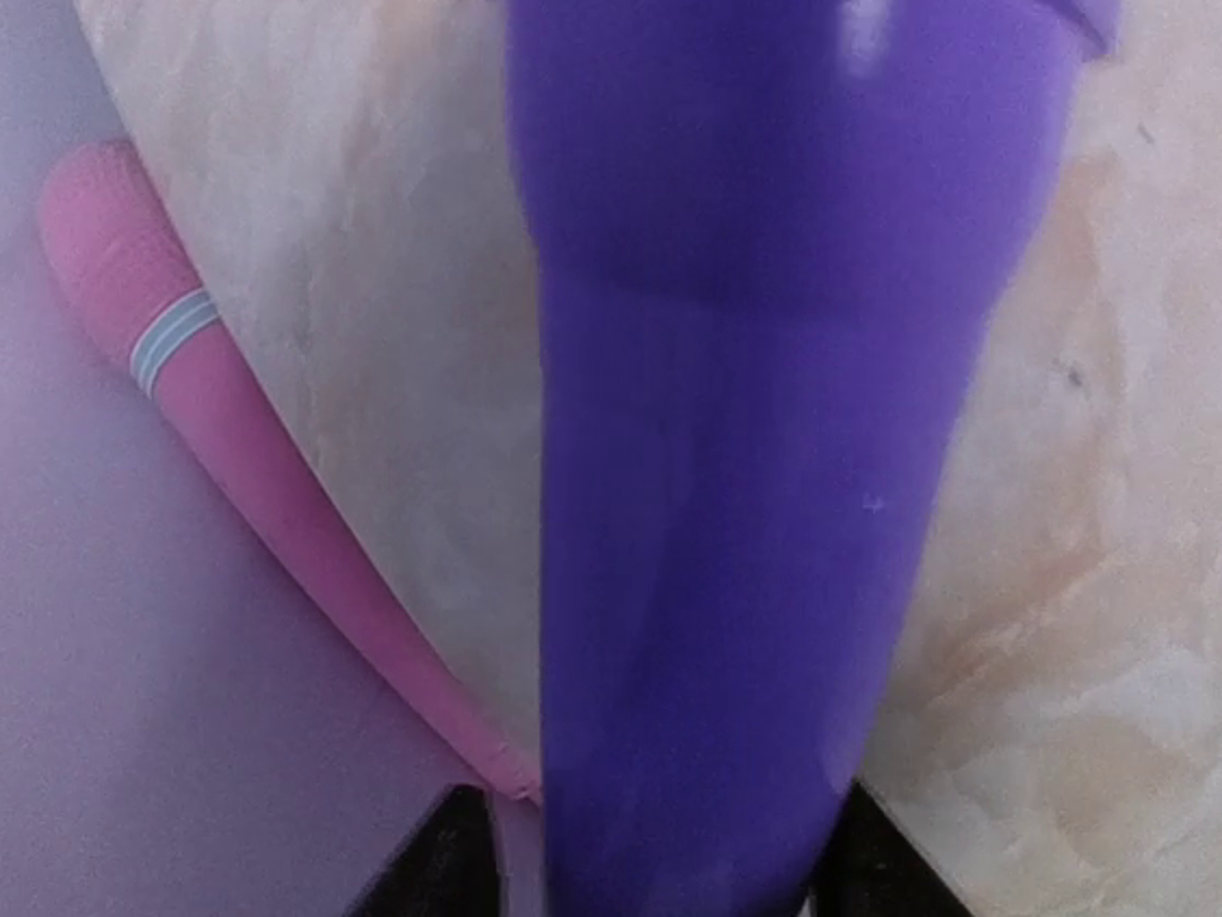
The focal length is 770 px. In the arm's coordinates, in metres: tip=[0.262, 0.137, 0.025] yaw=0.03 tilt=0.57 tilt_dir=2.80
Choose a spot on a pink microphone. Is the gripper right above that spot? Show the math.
Pink microphone: pixel (120, 263)
Spot straight below the gripper: (655, 816)
Offset right in the image ≈ -0.148 m
Offset up in the image ≈ 0.078 m
Image right, in the arm's axes = (cos(yaw), sin(yaw)) = (cos(0.03), sin(0.03)) = (1.000, 0.030)
Image up, in the arm's axes = (-sin(yaw), cos(yaw)) = (-0.030, 1.000)
Move = offset right × image right + offset up × image up = -0.148 × (1.000, 0.030) + 0.078 × (-0.030, 1.000) = (-0.150, 0.074) m
Target = tip + move = (0.262, 0.137) + (-0.150, 0.074) = (0.112, 0.211) m
Length of the move = √((-0.150)² + 0.074²) = 0.167 m
Lined up (within 0.02 m)? 0.167 ≥ 0.02, so no
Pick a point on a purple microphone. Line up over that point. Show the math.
Purple microphone: pixel (785, 122)
Spot straight below the gripper: (655, 816)
Offset right in the image ≈ 0.022 m
Offset up in the image ≈ 0.081 m
Image right, in the arm's axes = (cos(yaw), sin(yaw)) = (cos(0.03), sin(0.03)) = (1.000, 0.030)
Image up, in the arm's axes = (-sin(yaw), cos(yaw)) = (-0.030, 1.000)
Move = offset right × image right + offset up × image up = 0.022 × (1.000, 0.030) + 0.081 × (-0.030, 1.000) = (0.020, 0.082) m
Target = tip + move = (0.262, 0.137) + (0.020, 0.082) = (0.282, 0.219) m
Length of the move = √(0.020² + 0.082²) = 0.084 m
Lined up before moving (within 0.02 m)? 0.084 ≥ 0.02, so no
